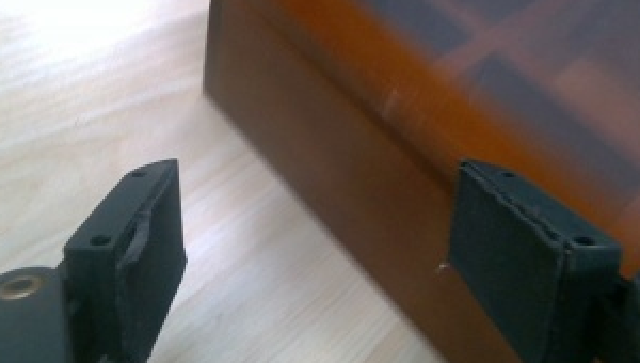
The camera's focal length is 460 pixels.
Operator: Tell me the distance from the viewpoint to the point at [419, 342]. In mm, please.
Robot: 151 mm
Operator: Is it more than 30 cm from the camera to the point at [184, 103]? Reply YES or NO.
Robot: NO
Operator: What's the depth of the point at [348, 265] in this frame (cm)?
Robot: 15.8 cm
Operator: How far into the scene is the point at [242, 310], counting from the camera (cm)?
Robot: 14.0 cm
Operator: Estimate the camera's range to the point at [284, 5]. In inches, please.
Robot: 5.3 in
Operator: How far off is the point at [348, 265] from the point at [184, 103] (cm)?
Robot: 8.7 cm
